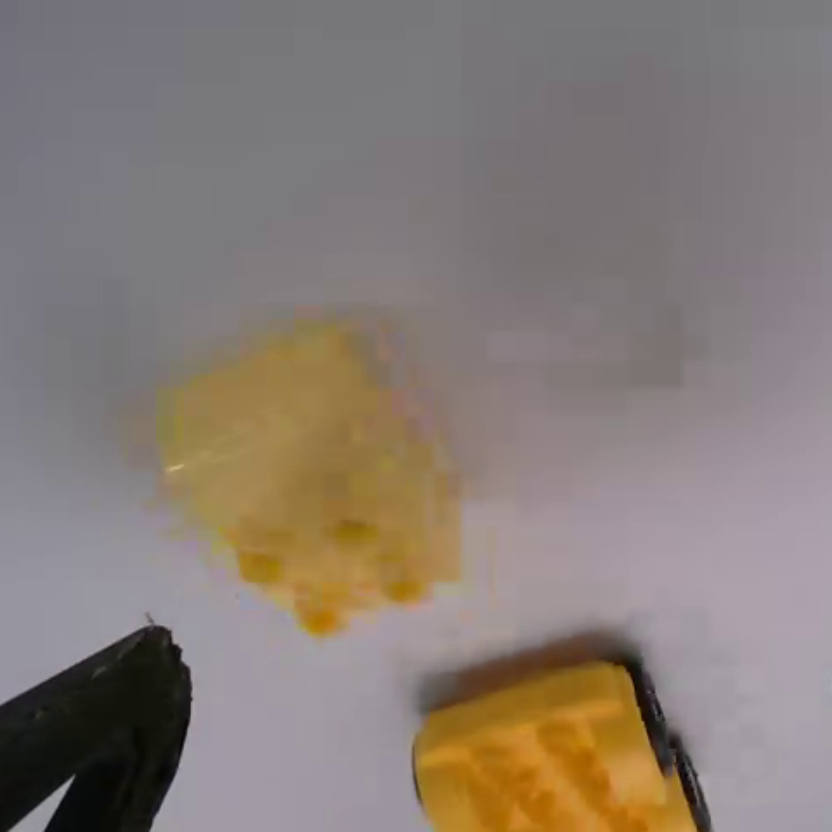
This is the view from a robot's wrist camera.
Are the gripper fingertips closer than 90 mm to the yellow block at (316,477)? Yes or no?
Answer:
yes
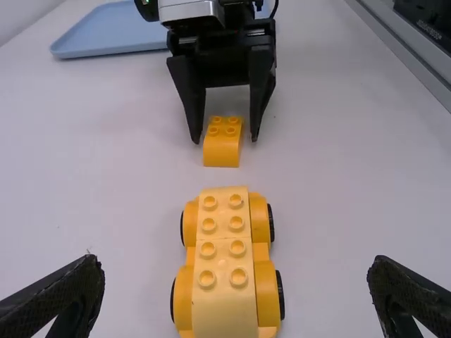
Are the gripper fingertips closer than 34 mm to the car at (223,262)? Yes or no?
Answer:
no
